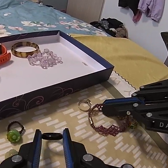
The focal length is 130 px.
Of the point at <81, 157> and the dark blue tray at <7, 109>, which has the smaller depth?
point at <81, 157>
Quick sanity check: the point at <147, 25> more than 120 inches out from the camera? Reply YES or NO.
NO
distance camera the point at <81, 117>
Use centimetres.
17.4
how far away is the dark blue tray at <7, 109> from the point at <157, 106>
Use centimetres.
17.6
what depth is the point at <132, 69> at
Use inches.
13.4
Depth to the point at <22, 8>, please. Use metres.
1.026
